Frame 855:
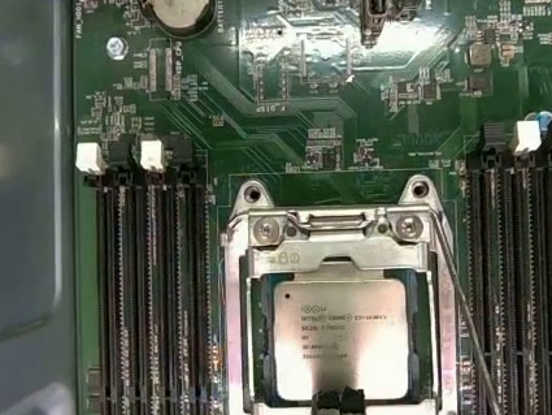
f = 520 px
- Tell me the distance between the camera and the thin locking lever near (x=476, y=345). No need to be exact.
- Maybe 17cm.
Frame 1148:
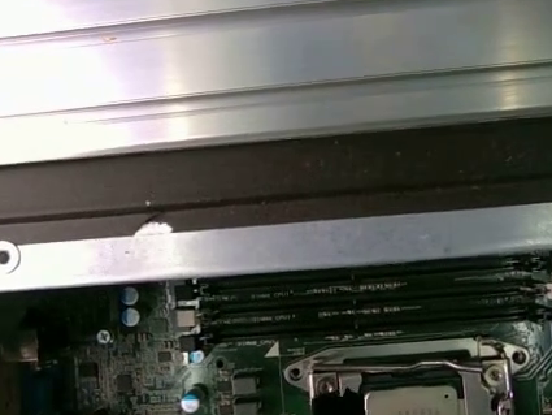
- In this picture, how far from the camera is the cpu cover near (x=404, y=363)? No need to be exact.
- I'd estimate 21cm.
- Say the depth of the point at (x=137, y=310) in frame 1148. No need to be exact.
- Estimated at 22cm.
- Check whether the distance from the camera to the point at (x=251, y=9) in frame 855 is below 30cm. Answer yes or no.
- Yes.
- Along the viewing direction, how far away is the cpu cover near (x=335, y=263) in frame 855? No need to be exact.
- 17cm, roughly.
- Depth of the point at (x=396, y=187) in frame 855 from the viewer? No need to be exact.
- That's 17cm.
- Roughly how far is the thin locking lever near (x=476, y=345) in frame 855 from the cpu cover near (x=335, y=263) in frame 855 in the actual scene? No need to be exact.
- Looks like 5cm.
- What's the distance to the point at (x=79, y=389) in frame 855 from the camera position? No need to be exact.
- The camera is 18cm from the point at (x=79, y=389) in frame 855.
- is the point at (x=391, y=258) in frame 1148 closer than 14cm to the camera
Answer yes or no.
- Yes.
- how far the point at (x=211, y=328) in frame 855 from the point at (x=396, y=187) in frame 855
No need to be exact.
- approx 8cm
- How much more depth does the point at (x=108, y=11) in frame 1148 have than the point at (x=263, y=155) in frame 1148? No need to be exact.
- 18cm, approximately.
